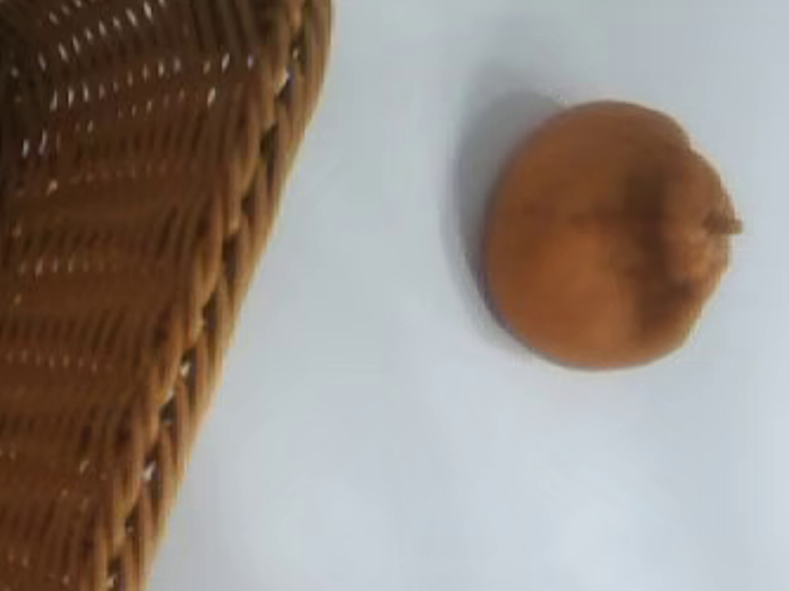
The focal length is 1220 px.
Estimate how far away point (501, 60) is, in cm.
41.2
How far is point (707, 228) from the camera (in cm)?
38.1
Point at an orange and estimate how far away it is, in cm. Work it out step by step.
Position in the image: (603, 232)
Edges: (538, 351), (670, 119)
Size in pixels = √((670 − 538)² + (351 − 119)²) = 267 px
Real size ≈ 8.4 cm
Depth = focal length × real size / size in pixels = 1220 × 8.4 / 267 = 38.4 cm
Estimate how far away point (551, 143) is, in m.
0.401
